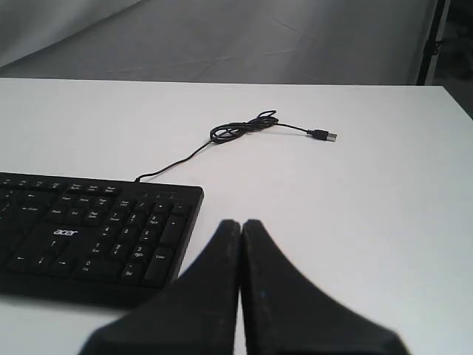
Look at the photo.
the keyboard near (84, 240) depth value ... 334 millimeters
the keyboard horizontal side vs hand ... left
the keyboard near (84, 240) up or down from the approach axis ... down
